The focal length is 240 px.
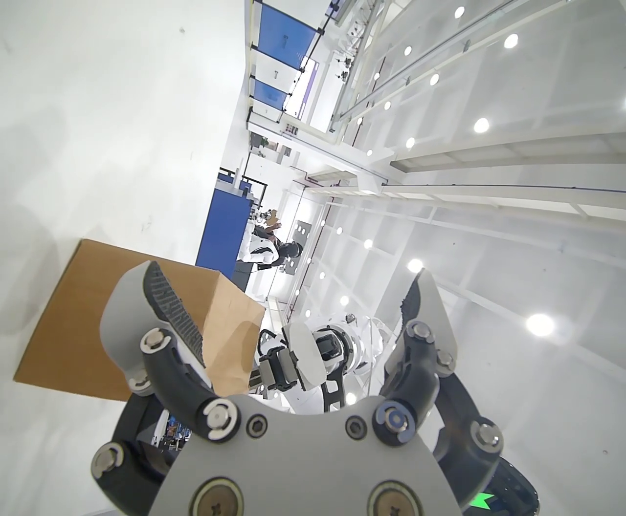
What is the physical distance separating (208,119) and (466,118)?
730.2cm

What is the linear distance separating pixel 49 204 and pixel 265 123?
8.244 metres

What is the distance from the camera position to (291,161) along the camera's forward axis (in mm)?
8831

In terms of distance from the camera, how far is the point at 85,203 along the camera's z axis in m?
0.125

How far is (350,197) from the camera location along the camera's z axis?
30.647ft

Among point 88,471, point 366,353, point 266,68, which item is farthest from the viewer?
point 266,68

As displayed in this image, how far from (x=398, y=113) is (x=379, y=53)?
1881mm

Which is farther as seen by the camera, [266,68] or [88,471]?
[266,68]

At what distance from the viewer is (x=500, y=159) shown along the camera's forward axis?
5.171 meters

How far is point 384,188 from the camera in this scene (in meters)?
7.648

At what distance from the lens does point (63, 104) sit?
0.088m

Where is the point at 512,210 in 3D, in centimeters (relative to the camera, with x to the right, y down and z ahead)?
(525.5, -135.9, 563.0)

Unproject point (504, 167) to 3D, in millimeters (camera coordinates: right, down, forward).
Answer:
(4650, -2248, 5151)

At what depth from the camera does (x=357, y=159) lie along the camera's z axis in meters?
7.552

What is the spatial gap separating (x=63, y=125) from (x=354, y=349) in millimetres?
350

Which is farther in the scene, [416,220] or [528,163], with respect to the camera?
[416,220]

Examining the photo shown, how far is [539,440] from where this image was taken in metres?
4.487

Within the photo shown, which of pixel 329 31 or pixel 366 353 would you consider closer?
pixel 366 353

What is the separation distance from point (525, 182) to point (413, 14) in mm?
5165

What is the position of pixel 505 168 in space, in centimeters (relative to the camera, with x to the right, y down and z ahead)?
(465.9, -222.3, 514.7)

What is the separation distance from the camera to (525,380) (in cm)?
517.3

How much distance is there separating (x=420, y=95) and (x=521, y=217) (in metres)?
4.344

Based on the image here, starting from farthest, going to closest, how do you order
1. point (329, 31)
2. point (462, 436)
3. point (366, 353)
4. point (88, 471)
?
point (329, 31), point (366, 353), point (88, 471), point (462, 436)
